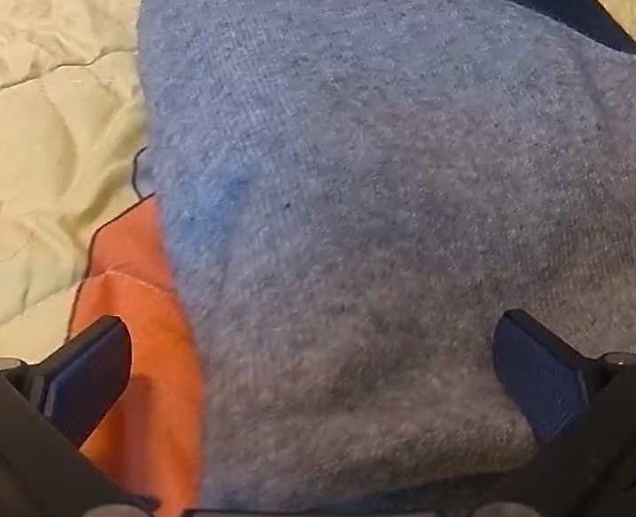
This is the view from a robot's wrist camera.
Out of point (118,14) and the folded sweater near (454,181), which is closer in? Tell me briefly. Answer "null" if you can't see it.

The folded sweater near (454,181) is nearer the lens.

So how far away from us is point (478,472) in this picture (meters)? Tell me briefly.

About 0.120m from the camera.

distance camera point (284,180)
[meters] Tell me briefly.

That's 0.152m.

